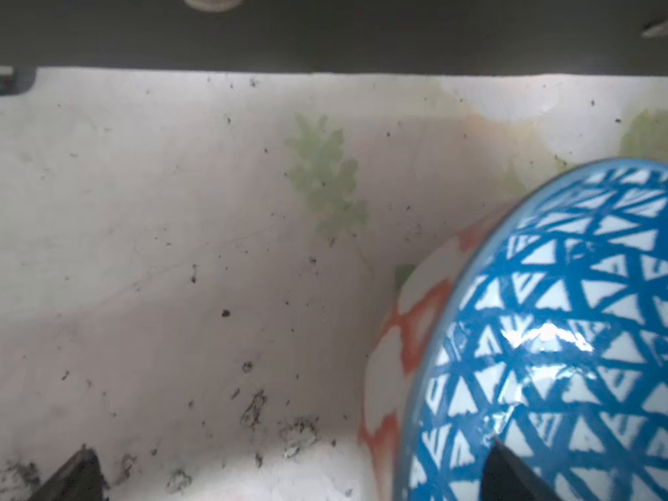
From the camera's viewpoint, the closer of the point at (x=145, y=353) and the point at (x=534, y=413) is the point at (x=145, y=353).
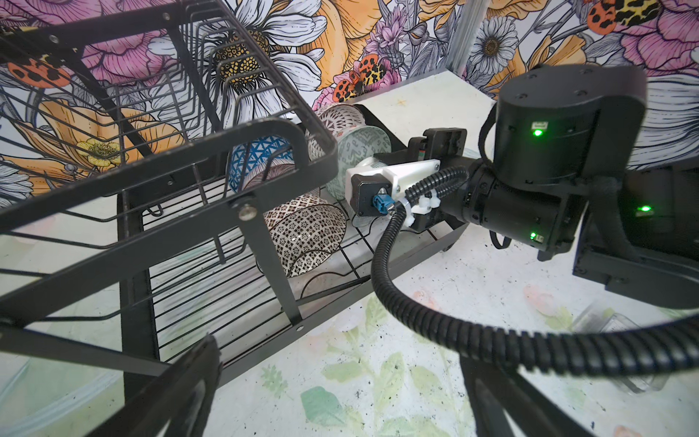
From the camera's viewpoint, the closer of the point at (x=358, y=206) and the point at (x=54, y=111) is the point at (x=358, y=206).
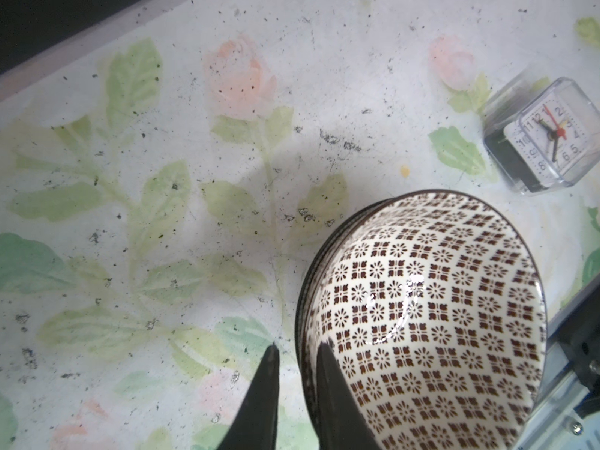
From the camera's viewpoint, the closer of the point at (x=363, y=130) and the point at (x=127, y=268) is the point at (x=127, y=268).
